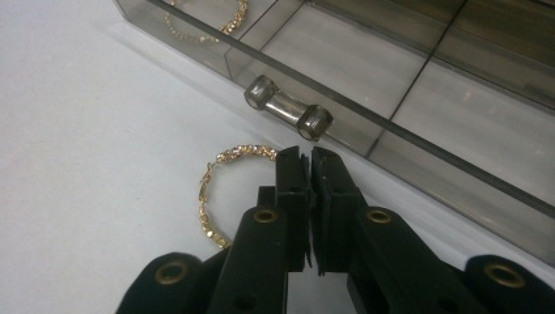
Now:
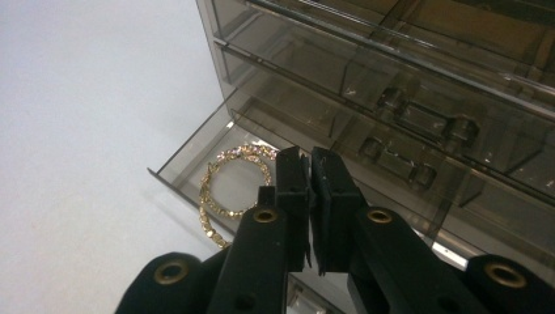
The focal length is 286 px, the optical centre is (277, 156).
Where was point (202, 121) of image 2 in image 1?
out of view
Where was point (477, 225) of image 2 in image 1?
[489, 49]
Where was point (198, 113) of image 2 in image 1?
out of view
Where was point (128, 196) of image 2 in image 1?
[76, 28]
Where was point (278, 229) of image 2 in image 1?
on the gripper
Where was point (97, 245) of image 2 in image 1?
[35, 73]
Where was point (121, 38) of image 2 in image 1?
out of view
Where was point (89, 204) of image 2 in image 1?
[26, 35]
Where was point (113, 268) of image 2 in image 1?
[53, 94]
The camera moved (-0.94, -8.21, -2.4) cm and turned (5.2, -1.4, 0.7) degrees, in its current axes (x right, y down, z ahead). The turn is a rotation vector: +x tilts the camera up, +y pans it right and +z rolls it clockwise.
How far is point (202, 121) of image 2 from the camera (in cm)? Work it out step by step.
Same point in image 1: out of view, so can't triangulate
Estimated depth ≈ 21.7 cm
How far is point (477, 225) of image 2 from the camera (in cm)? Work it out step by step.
Same point in image 1: (489, 49)
Lens distortion: small
Corrected for the turn = (489, 49) rotated by (-5.2, 1.4, -0.7) degrees = (492, 73)
Parallax in y = 73 − 225 = -152 px
Pixels from centre = 73 − 156 = -83 px
Depth = (focal length × move down − pixels from centre × move ahead) / parallax = (286 × (-8.21) − (-83) × (-2.4)) / (-152) = (-2348.06 − 199.2) / (-152) = -2547.26 / (-152) = 16.8 cm
